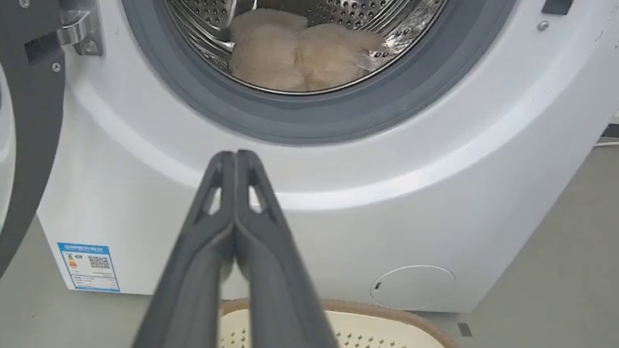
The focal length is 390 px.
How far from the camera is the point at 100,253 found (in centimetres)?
49.3

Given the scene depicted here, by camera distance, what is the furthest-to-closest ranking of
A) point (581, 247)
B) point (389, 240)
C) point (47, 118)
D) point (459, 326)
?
point (581, 247)
point (459, 326)
point (389, 240)
point (47, 118)

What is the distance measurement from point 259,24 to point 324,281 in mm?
396

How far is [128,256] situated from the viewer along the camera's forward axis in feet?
1.645

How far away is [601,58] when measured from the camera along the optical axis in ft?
1.192

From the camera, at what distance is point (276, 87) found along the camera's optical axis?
1.684 feet

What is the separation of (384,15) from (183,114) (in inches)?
17.73

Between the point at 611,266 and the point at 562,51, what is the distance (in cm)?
59.7

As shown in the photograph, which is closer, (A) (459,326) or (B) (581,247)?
(A) (459,326)

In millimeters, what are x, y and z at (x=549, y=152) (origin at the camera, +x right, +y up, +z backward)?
(240, 23, -430)

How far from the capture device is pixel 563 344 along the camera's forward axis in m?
0.661

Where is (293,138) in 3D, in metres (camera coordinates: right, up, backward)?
(-0.018, 0.038, -0.419)

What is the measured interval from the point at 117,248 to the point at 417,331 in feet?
1.240

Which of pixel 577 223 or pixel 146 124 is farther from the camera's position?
pixel 577 223

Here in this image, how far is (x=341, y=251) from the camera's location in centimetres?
51.7

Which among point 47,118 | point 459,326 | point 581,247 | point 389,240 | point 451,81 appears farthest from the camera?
point 581,247

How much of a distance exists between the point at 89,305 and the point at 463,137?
1.840 ft

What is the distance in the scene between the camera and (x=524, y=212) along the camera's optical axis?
1.606 feet

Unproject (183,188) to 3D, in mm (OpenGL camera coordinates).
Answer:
(-143, -17, -427)

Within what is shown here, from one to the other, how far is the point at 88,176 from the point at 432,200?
38.7 centimetres

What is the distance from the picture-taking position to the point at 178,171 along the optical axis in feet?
1.383

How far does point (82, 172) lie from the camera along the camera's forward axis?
399mm

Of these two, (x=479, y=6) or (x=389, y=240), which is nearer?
(x=479, y=6)
